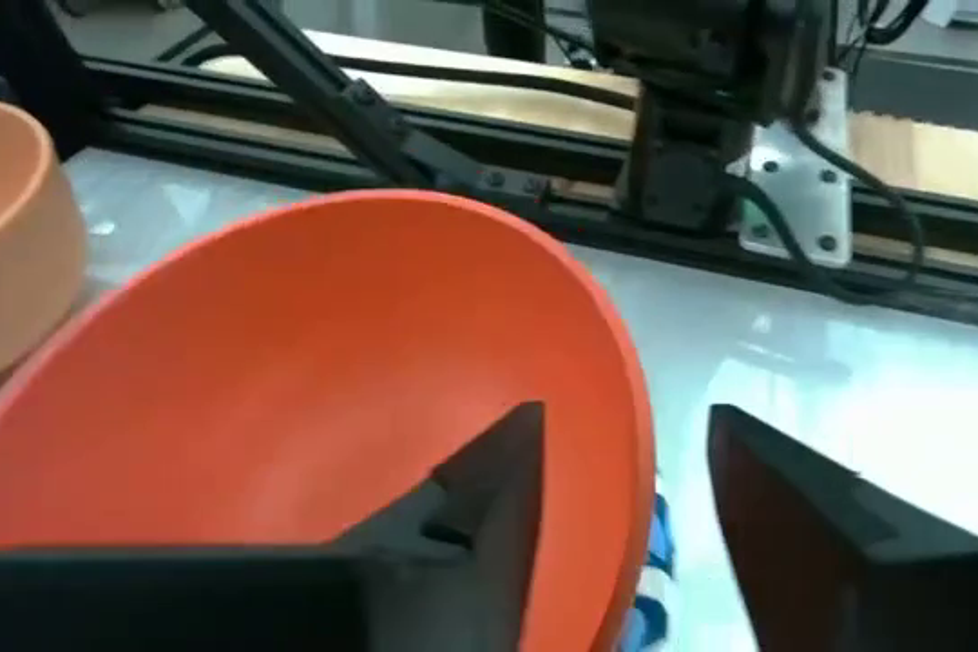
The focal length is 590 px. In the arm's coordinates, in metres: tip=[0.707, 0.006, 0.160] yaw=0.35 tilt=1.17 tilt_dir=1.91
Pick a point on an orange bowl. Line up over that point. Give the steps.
Orange bowl: at (263, 388)
Spot straight below the gripper: (626, 429)
Gap right in the picture ~ -0.097 m
Gap up in the picture ~ 0.043 m
Picture right, in the arm's axes = (cos(yaw), sin(yaw)) = (cos(0.35), sin(0.35)) = (0.939, 0.343)
Picture up, in the arm's axes = (-sin(yaw), cos(yaw)) = (-0.343, 0.939)
Move = gap right * picture right + gap up * picture up = -0.097 * (0.939, 0.343) + 0.043 * (-0.343, 0.939) = (-0.106, 0.007) m
Goal = tip + move = (0.707, 0.006) + (-0.106, 0.007) = (0.601, 0.013) m
Distance to move = sqrt((-0.106)**2 + 0.007**2) = 0.106 m
Lined up before the move (within 0.02 m)? 0.106 >= 0.02, so no
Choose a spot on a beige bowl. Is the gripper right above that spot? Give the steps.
Beige bowl: at (33, 227)
Spot straight below the gripper: (626, 429)
Gap right in the picture ~ -0.203 m
Gap up in the picture ~ 0.110 m
Picture right, in the arm's axes = (cos(yaw), sin(yaw)) = (cos(0.35), sin(0.35)) = (0.939, 0.343)
Picture up, in the arm's axes = (-sin(yaw), cos(yaw)) = (-0.343, 0.939)
Move = gap right * picture right + gap up * picture up = -0.203 * (0.939, 0.343) + 0.110 * (-0.343, 0.939) = (-0.228, 0.034) m
Goal = tip + move = (0.707, 0.006) + (-0.228, 0.034) = (0.479, 0.040) m
Distance to move = sqrt((-0.228)**2 + 0.034**2) = 0.231 m
Lined up (within 0.02 m)? 0.231 >= 0.02, so no
